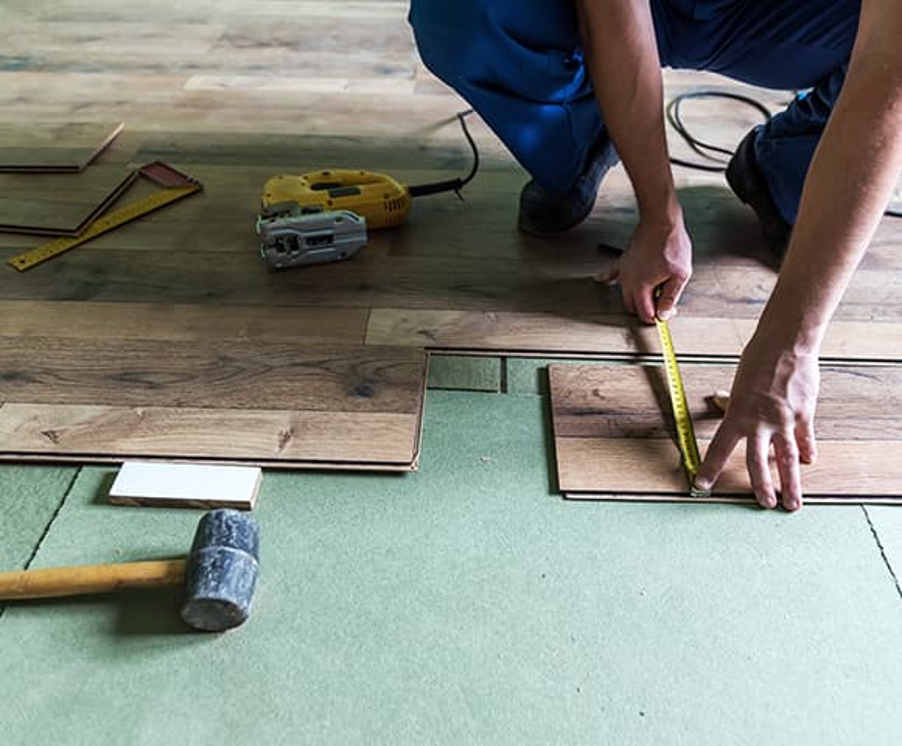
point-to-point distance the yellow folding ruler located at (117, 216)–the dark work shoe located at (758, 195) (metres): 0.92
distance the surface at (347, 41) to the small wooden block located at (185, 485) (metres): 1.24
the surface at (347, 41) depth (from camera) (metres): 2.25
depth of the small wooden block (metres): 1.29
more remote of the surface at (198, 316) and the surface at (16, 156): surface at (16, 156)
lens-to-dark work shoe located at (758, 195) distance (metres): 1.66
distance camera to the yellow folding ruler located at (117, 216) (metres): 1.67
